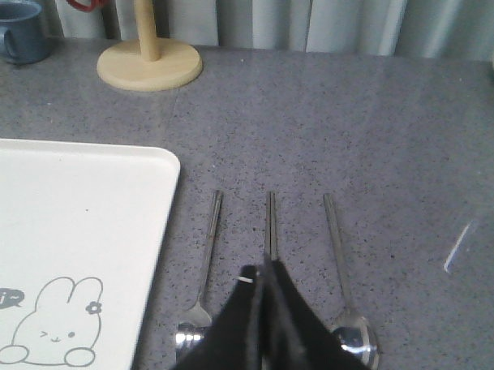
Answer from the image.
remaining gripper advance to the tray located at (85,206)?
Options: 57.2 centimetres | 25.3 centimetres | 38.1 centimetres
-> 25.3 centimetres
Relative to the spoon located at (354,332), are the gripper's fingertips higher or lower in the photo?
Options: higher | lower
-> higher
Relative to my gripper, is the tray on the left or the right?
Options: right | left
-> left
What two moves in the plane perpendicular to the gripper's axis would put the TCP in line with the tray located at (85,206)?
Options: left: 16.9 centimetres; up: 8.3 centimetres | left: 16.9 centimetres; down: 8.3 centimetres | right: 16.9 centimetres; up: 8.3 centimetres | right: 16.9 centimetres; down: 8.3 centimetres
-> left: 16.9 centimetres; down: 8.3 centimetres
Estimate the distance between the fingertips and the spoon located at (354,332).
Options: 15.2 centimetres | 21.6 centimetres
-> 21.6 centimetres
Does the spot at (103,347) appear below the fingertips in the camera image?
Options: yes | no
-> yes
